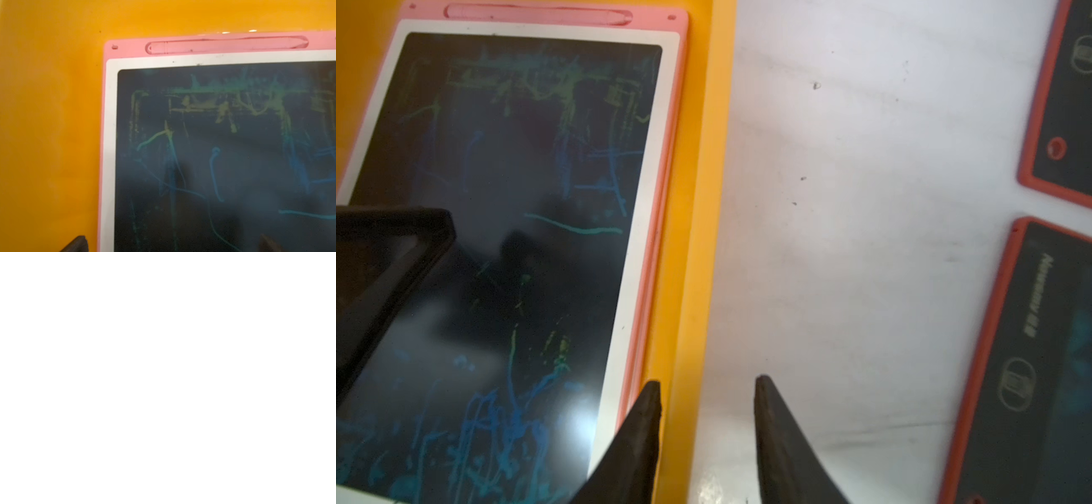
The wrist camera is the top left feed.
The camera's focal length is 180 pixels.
Relative to where the gripper currently aims, the pink stylus at [226, 44] lies 40mm right and 93mm up.
Along the tool axis, the pink stylus at [226, 44] sits beyond the tool tip by 89mm.
